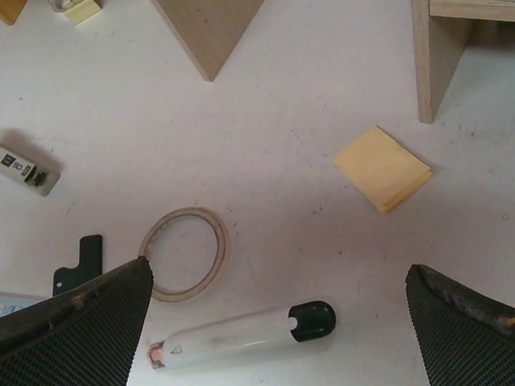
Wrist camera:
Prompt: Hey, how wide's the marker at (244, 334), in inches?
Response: 1.0 in

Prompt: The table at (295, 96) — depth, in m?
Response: 0.419 m

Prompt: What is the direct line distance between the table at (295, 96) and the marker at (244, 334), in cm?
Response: 24.4 cm

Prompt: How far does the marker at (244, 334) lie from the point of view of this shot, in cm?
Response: 31.5 cm

